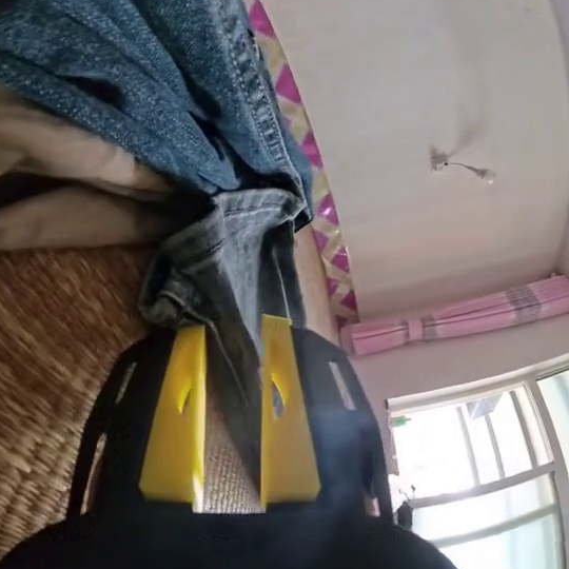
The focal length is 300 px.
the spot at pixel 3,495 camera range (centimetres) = 9.2
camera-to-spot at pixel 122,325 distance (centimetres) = 23.1
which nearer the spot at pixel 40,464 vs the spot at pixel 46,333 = spot at pixel 40,464
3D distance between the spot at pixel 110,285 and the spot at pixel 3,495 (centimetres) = 18.6
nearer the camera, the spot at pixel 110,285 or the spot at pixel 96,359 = spot at pixel 96,359
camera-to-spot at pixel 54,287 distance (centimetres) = 18.1
